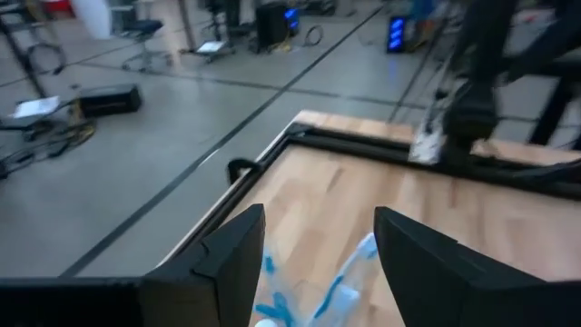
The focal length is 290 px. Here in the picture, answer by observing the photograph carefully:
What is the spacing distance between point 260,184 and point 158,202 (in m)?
1.515

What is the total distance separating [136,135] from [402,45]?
135.54 inches

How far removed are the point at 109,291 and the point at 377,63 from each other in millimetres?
4029

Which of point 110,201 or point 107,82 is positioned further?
point 107,82

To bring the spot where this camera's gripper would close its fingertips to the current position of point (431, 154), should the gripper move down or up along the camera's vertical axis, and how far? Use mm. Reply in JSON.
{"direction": "up", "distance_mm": 43}

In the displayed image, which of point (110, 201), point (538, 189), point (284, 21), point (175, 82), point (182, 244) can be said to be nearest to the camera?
point (182, 244)

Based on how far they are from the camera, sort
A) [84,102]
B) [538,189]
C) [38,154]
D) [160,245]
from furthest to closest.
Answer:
[84,102] → [38,154] → [160,245] → [538,189]

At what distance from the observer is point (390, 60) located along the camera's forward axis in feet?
12.187

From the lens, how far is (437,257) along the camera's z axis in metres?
0.068

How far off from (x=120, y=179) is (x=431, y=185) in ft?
7.046

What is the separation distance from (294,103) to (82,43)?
14.654ft

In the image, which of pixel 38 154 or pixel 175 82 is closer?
pixel 38 154

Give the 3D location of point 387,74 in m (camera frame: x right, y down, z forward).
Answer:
(1.081, -1.059, 3.367)

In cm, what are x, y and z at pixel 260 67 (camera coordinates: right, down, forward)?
(-42.9, -128.3, 382.2)

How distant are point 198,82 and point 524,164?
137.76 inches

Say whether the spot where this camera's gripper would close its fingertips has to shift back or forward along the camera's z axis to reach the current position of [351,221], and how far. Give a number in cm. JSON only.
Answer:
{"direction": "forward", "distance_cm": 39.8}

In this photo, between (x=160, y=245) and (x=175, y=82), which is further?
(x=175, y=82)

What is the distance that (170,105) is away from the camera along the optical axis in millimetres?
3036

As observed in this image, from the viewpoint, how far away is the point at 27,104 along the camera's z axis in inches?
111.46

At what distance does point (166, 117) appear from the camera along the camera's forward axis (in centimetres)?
283.3

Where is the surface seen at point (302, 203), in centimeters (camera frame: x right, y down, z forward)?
(1.8, 6.8, 55.0)

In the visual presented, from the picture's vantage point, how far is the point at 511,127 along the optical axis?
90.95 inches

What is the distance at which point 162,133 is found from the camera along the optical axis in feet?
8.501

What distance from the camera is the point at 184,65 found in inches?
158.45

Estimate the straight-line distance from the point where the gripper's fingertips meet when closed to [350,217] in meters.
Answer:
0.420

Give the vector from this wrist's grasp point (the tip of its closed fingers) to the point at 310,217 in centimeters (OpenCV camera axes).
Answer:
(2.1, 7.1, 41.0)

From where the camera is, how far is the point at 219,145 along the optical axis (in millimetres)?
2368
